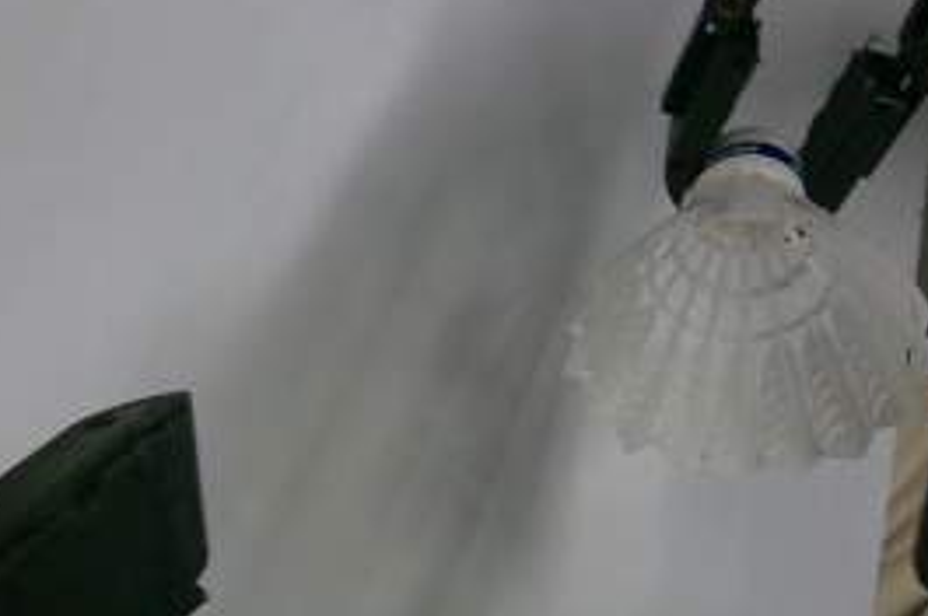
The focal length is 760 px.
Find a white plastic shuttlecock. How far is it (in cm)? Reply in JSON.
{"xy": [751, 355], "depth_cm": 16.1}
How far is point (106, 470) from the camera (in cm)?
7.4
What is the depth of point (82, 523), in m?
0.07
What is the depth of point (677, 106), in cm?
17.6
